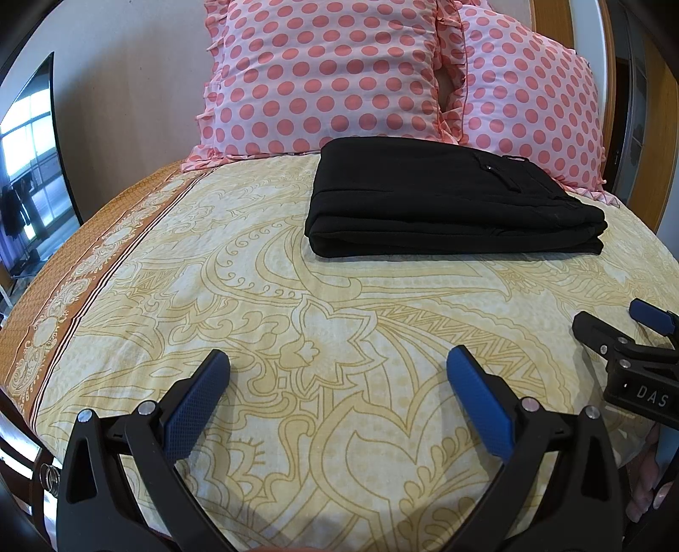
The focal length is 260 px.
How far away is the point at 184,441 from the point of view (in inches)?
2.44

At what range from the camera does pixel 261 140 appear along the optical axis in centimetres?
38.7

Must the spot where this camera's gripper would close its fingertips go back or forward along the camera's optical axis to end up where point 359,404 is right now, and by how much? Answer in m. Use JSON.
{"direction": "back", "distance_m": 0.030}

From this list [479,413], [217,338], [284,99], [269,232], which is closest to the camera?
[479,413]

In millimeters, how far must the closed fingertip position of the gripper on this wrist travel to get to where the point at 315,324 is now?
17

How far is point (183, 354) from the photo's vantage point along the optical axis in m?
0.116

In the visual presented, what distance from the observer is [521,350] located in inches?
4.39

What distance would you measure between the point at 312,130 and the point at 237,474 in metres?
0.435

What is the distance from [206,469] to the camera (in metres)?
0.074

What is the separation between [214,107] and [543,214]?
0.569 metres

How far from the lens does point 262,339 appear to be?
0.127 meters

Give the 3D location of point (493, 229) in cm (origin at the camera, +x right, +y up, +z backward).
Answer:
(11.5, 3.6, -16.9)

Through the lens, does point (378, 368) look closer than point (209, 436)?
No

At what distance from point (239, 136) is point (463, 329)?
1.462 ft

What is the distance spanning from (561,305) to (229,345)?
21.4cm

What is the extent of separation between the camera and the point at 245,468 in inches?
3.02

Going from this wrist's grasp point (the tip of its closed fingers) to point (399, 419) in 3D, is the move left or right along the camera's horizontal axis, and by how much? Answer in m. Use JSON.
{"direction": "right", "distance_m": 0.025}

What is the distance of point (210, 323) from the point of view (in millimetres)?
133

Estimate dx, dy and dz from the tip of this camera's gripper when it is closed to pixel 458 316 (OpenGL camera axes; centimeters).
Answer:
(6.7, 1.3, -0.4)

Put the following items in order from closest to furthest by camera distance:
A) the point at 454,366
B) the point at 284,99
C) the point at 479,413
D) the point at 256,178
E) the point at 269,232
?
the point at 479,413
the point at 454,366
the point at 269,232
the point at 256,178
the point at 284,99

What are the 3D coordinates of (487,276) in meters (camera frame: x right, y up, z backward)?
(0.102, 0.001, -0.159)

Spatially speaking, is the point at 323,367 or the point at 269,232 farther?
the point at 269,232

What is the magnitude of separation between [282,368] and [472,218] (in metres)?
0.157

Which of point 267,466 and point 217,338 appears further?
point 217,338

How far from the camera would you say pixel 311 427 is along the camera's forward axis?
9.3 centimetres

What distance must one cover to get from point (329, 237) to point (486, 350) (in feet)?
0.379

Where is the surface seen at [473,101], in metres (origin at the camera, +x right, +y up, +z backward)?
(0.255, 0.336, -0.365)
